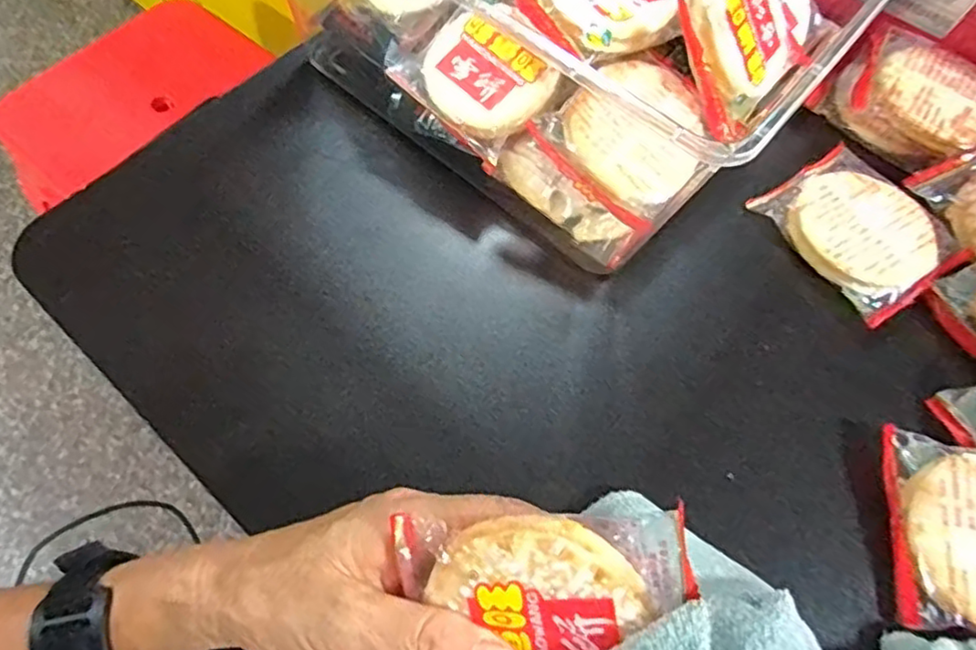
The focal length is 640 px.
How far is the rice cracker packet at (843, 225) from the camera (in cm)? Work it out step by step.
Edge pixels: (798, 172), (923, 293)
True size ~ 10.4 cm
Size in the image = sqrt((923 - 798)**2 + (293 - 172)**2) = 174 px
Depth = focal length * true size / size in the image = 640 * 10.4 / 174 = 38.3 cm
